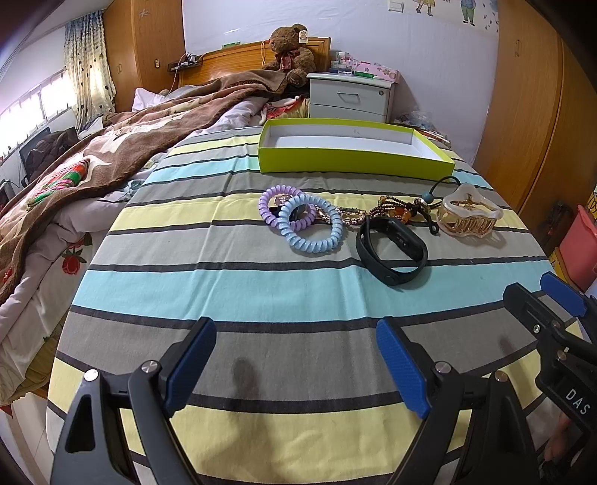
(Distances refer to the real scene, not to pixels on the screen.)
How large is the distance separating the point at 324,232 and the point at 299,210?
2.9 cm

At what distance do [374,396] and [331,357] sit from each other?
0.036m

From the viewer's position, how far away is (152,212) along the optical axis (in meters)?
0.229

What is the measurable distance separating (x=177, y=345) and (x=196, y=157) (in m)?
0.336

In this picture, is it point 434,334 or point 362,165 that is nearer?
point 434,334

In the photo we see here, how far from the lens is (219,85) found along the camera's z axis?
100.3cm

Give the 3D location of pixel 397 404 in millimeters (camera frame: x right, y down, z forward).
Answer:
(60, 86, 104)

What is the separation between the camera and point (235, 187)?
0.251 meters

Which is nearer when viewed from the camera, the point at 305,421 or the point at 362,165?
the point at 305,421

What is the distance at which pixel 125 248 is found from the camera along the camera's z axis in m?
0.193

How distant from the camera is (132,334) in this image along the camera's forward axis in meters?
0.133

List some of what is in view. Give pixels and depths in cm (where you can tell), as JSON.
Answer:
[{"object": "black wristband", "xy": [392, 254], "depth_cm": 18.4}, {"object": "gold chain bracelet", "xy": [349, 216]}, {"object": "lime-green box", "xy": [355, 159], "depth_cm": 25.7}, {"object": "blue coil band", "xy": [317, 238]}]

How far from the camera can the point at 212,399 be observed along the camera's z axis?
0.109 m

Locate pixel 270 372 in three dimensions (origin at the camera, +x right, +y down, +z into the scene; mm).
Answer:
(-15, 68, 122)

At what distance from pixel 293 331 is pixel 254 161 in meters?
0.245

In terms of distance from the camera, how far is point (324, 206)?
19.5cm

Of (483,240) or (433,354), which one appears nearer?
(433,354)

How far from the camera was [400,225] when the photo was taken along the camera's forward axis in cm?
18.1
